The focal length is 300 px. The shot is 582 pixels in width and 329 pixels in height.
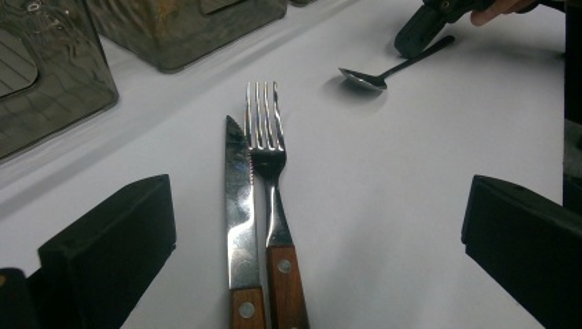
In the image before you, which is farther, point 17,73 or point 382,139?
point 382,139

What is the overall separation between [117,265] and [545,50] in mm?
452

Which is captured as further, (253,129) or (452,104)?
(452,104)

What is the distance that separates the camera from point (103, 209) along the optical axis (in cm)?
7.0

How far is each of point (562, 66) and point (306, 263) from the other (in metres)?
0.36

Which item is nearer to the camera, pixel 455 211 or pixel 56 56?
pixel 56 56

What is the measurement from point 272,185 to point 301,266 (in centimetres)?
4.5

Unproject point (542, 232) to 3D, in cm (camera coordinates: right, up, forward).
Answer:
(5.2, -1.4, 6.1)

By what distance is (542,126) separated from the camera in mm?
242

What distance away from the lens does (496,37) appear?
0.34 metres

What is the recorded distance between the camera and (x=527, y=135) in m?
0.23

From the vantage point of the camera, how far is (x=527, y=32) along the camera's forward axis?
362mm

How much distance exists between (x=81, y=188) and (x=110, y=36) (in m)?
0.14

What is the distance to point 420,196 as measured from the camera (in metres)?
0.18

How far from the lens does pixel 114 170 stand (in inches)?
6.18

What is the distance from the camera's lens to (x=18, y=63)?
133 mm

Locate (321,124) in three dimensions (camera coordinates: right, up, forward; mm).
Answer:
(21, 28, 204)
